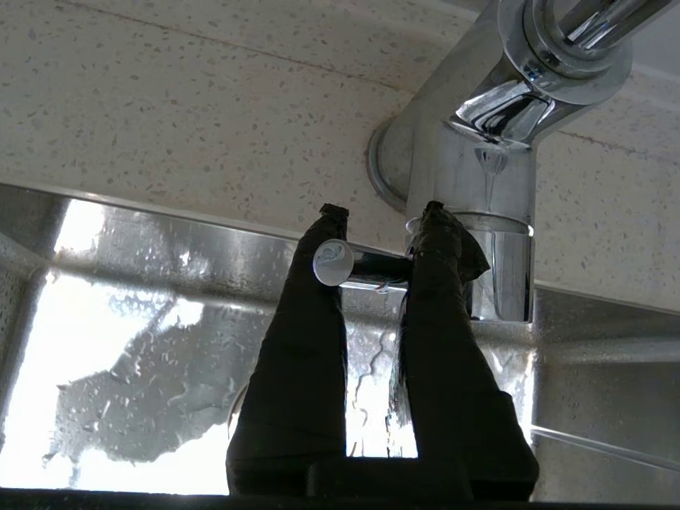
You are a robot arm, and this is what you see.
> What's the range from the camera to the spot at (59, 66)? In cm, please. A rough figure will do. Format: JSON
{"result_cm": 19}
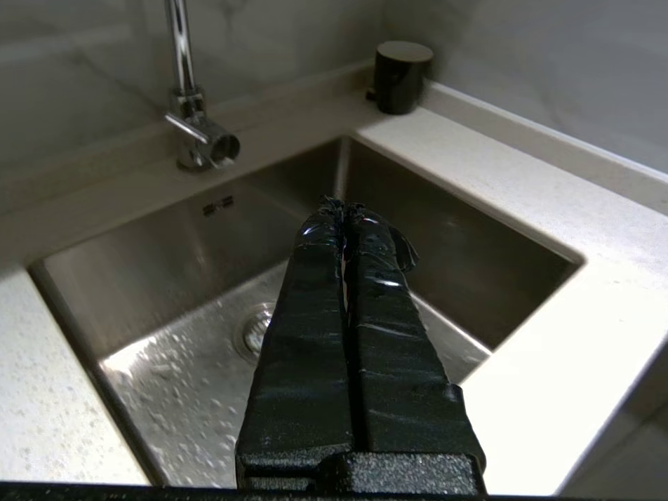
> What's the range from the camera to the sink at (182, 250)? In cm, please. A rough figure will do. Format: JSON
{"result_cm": 62}
